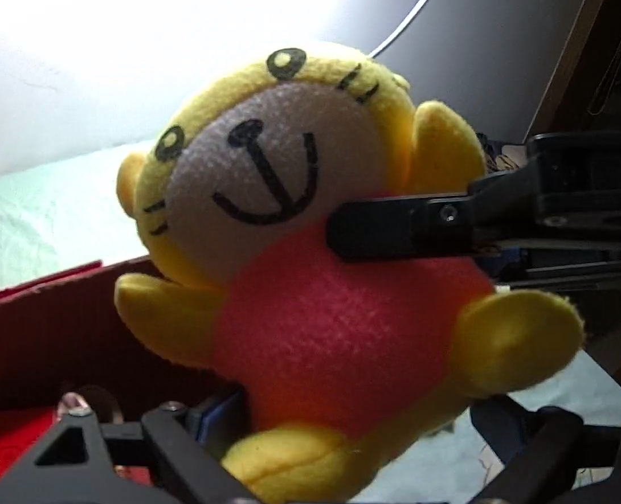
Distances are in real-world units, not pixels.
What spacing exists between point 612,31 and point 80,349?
165.6 centimetres

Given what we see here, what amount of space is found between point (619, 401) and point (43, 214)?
78.7 centimetres

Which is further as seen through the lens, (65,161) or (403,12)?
(403,12)

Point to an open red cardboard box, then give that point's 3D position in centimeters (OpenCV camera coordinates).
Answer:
(13, 326), at (-20.8, 4.6, 23.8)

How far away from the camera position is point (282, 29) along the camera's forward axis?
677mm

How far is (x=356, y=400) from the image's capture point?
0.12 m

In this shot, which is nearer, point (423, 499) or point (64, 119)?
point (423, 499)

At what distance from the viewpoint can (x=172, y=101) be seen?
658mm

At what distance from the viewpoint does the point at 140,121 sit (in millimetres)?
647

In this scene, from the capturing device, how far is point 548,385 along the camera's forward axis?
0.41 metres

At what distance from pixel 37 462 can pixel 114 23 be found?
63.3 cm

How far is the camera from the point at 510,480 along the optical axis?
62 mm

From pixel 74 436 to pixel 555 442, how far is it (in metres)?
0.11

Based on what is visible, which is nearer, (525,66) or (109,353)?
(109,353)

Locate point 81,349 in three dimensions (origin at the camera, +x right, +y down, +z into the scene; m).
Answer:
(-0.174, 0.068, 0.279)

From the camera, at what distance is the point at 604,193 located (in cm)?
6.3

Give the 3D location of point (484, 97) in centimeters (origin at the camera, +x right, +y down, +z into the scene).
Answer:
(48.3, -45.4, 108.6)

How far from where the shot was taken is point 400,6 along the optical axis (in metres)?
0.76
